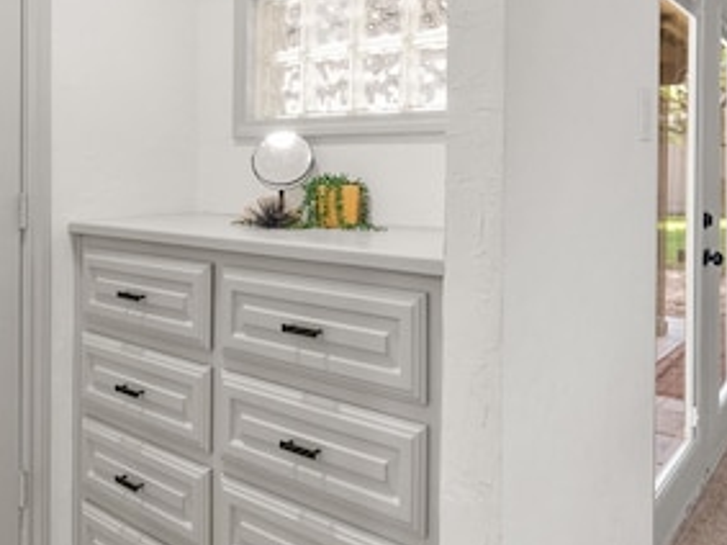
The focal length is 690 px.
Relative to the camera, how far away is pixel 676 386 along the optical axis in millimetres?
2302

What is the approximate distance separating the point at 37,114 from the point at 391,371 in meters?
1.32

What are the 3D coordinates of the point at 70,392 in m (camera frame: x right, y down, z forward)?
(-0.84, 0.33, 2.18)

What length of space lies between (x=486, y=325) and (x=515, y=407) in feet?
0.50

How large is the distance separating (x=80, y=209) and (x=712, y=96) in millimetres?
2138

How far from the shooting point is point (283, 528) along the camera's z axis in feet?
5.33

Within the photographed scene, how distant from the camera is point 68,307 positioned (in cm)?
214

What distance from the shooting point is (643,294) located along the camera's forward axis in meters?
1.70

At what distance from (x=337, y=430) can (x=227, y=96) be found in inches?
51.3

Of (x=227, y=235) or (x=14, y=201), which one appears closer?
(x=227, y=235)

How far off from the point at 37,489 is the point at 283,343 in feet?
3.38

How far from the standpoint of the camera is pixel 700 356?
2.40 metres

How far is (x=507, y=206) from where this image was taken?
1.07m

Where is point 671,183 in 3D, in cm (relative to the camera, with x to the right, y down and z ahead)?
(97, -28, 205)

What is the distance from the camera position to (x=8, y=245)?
2.00 metres

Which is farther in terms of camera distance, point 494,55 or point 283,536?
point 283,536

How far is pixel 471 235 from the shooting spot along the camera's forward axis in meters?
1.10

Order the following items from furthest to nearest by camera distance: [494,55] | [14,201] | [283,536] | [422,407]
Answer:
[14,201] → [283,536] → [422,407] → [494,55]

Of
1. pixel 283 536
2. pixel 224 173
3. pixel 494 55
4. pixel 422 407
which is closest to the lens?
pixel 494 55

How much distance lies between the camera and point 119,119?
219cm

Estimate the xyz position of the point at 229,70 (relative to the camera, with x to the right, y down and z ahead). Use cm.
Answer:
(-44, -69, 229)

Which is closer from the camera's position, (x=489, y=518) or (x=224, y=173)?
(x=489, y=518)

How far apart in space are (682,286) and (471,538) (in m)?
1.39
